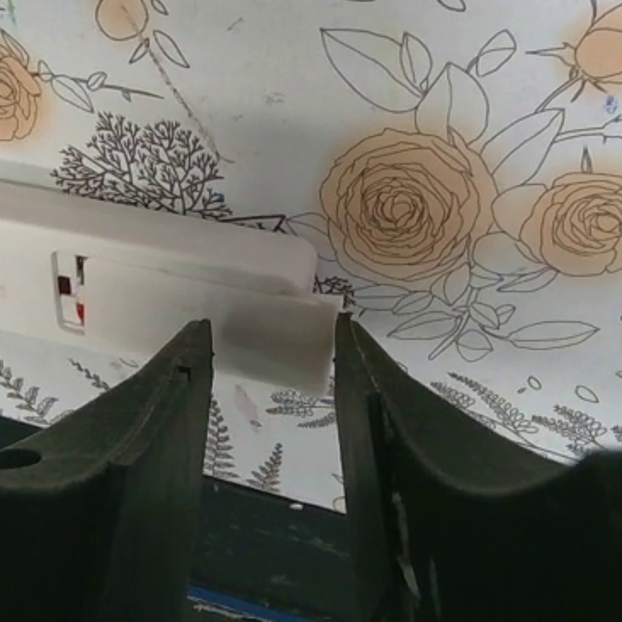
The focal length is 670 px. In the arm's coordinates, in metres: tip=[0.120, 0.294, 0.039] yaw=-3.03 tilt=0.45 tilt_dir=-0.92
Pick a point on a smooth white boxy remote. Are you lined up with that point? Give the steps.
Smooth white boxy remote: at (24, 260)
Going straight down, the gripper lands at: (278, 325)
Error right in the image: about -0.063 m
Error up in the image: about 0.008 m
Image right, in the arm's axes = (cos(yaw), sin(yaw)) = (cos(-3.03), sin(-3.03)) = (-0.994, -0.111)
Image up, in the arm's axes = (-sin(yaw), cos(yaw)) = (0.111, -0.994)
Move = error right * image right + error up * image up = -0.063 * (-0.994, -0.111) + 0.008 * (0.111, -0.994) = (0.064, -0.001) m
Target = tip + move = (0.120, 0.294) + (0.064, -0.001) = (0.184, 0.293) m
Length of the move = sqrt(0.064^2 + (-0.001)^2) = 0.064 m
Lined up (within 0.02 m)? 0.064 >= 0.02, so no
